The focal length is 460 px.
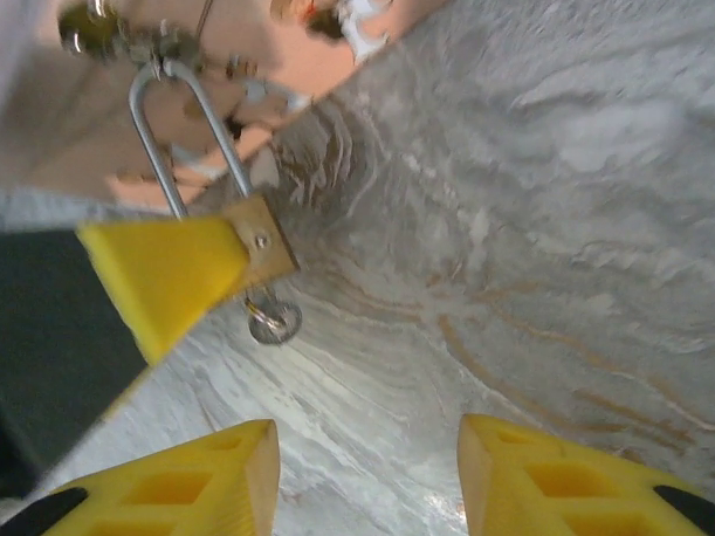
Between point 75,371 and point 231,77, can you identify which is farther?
point 231,77

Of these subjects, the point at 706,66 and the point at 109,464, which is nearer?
the point at 706,66

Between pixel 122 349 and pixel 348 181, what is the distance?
8.8 cm

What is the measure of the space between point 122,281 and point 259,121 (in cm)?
9.7

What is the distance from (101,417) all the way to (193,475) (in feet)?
0.145

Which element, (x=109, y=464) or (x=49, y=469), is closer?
(x=49, y=469)

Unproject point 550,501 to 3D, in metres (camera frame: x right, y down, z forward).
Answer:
(0.026, 0.031, 0.060)

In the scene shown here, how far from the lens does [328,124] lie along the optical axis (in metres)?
0.167

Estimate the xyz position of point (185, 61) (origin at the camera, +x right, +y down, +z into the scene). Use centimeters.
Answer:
(-5.2, -6.2, 13.8)

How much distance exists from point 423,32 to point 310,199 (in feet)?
0.222

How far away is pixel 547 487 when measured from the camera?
7.3cm

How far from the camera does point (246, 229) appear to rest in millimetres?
130

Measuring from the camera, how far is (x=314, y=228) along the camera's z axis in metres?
0.167

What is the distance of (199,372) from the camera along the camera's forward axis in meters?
0.214

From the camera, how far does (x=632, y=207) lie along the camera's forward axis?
9.8 centimetres

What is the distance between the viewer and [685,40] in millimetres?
94

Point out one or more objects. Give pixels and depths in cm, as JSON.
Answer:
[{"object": "round silver key", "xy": [276, 322], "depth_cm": 13.5}, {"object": "padlock", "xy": [267, 246], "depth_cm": 13.1}]

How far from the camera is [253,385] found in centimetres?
18.5
